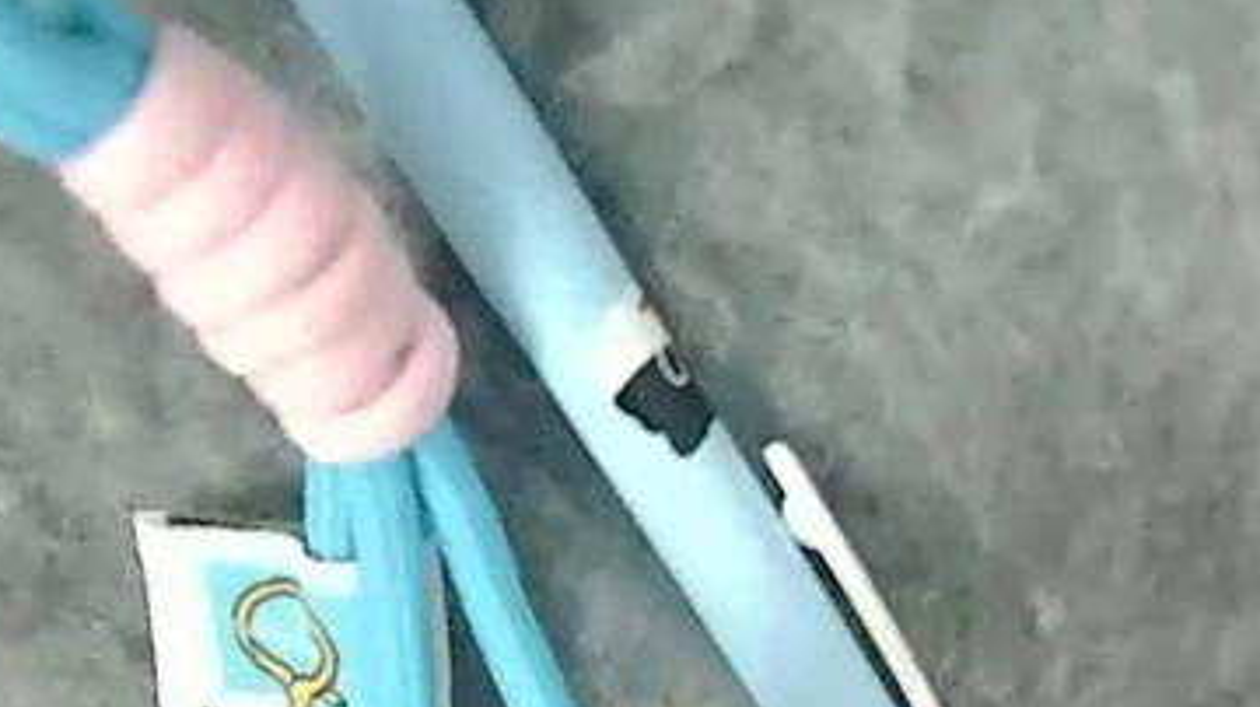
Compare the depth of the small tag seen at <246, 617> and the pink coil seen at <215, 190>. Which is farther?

the small tag

